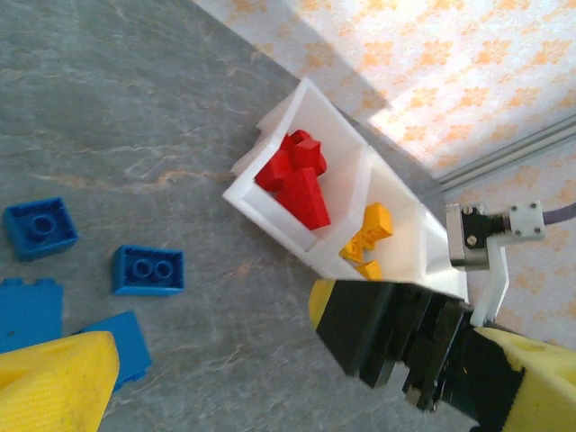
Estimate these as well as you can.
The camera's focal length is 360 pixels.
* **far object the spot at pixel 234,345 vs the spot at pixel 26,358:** The spot at pixel 234,345.
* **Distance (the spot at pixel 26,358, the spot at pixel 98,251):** 20.2 cm.
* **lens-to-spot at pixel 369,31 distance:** 53.5 cm.
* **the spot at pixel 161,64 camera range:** 37.6 cm.
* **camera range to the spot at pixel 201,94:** 40.0 cm.
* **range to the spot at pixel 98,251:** 26.2 cm.
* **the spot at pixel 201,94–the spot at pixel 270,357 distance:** 29.0 cm.
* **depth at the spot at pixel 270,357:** 32.9 cm.
